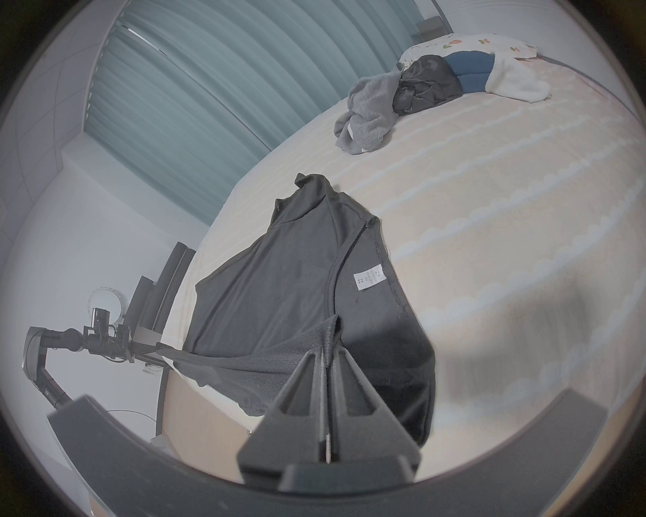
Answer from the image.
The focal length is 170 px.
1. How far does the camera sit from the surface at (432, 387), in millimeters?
~98 mm
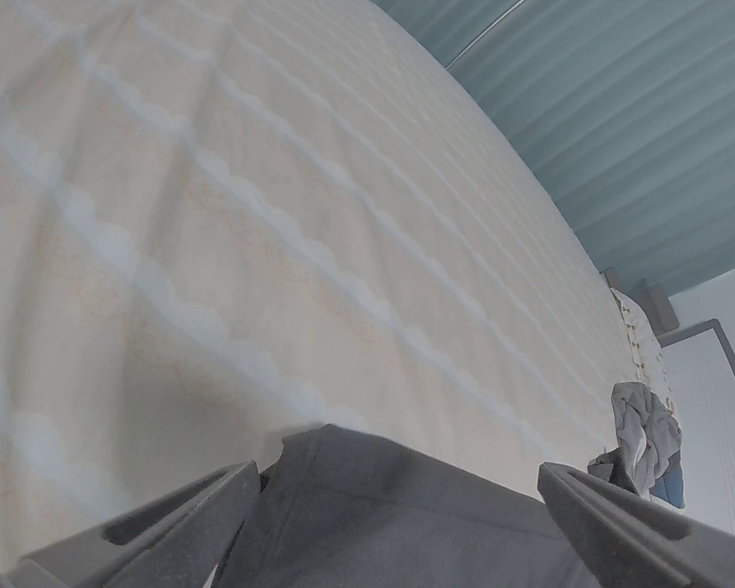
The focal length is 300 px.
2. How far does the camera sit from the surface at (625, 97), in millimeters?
~870 mm
